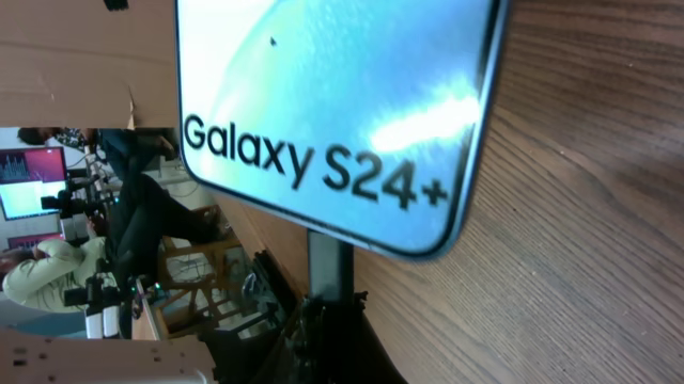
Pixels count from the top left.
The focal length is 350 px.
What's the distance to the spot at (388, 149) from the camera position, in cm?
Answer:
6.1
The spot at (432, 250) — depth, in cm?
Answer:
6.1
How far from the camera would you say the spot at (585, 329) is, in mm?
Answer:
227
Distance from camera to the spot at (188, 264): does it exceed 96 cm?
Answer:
yep
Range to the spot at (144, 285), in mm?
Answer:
1573
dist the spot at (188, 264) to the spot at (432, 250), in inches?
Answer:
85.8
